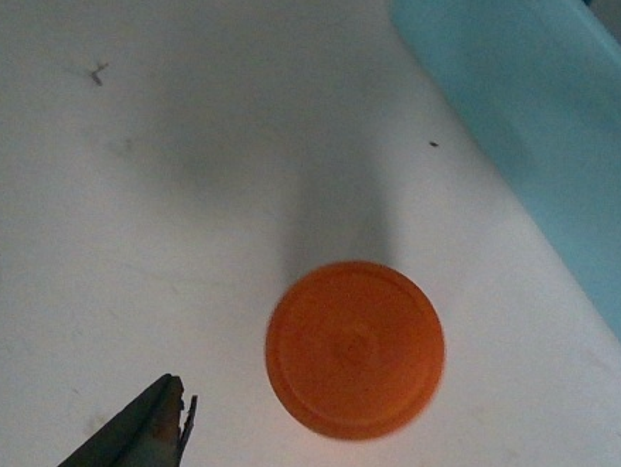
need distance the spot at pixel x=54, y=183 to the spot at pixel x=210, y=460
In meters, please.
roughly 0.128m
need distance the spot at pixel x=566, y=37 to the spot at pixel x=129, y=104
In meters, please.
roughly 0.178m
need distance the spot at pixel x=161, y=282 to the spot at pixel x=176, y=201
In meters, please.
roughly 0.034m
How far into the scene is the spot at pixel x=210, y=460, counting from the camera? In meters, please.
roughly 0.206m
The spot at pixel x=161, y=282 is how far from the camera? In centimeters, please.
roughly 22.3cm
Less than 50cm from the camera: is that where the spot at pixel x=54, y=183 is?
yes
